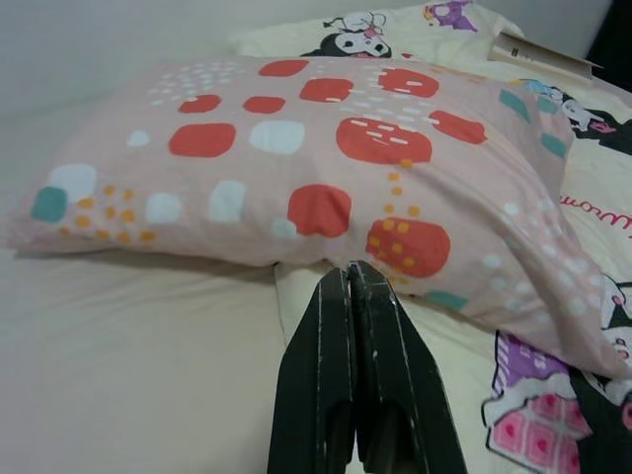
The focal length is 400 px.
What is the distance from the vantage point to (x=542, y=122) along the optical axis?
557 mm

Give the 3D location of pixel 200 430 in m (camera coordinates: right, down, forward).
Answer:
(-0.111, 0.177, 0.378)

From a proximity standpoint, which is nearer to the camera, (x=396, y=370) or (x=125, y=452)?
(x=396, y=370)

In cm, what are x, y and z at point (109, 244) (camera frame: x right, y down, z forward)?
(-23.5, 0.6, 45.1)

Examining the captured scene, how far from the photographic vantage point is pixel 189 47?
0.866 meters

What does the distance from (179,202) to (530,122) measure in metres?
0.427

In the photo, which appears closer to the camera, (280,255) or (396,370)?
(396,370)

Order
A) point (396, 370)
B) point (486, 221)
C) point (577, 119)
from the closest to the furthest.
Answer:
point (396, 370) → point (486, 221) → point (577, 119)

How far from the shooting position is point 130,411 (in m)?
0.393

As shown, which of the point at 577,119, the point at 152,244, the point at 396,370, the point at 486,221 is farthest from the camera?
the point at 577,119

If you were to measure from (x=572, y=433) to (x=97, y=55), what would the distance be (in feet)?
3.190

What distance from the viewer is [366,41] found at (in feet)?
2.768

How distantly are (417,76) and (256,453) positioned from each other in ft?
1.409

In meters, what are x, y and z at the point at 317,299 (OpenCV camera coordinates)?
(-0.001, 0.013, 0.087)

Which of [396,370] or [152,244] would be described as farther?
[152,244]

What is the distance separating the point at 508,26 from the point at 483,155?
712 mm

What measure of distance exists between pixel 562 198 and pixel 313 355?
57.3 centimetres

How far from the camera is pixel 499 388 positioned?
360 mm

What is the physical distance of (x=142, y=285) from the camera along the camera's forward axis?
0.480 meters

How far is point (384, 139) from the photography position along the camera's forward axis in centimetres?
39.4

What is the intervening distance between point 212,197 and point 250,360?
0.168 meters

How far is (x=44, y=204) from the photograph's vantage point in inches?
17.65

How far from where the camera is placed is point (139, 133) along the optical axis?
45.6cm
